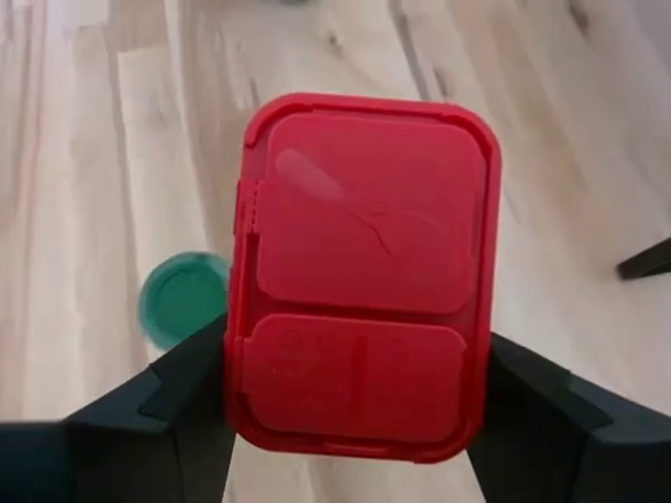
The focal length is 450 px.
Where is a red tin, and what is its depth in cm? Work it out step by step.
Pixel: (358, 273)
Edges: (348, 456), (377, 98)
Apparent size = √((377 - 348)² + (456 - 98)²) = 359 px
Real size ≈ 6.5 cm
Depth = focal length × real size / apparent size = 450 × 6.5 / 359 = 8.1 cm
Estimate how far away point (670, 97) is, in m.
0.320
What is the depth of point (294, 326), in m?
0.079
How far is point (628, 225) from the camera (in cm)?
29.4
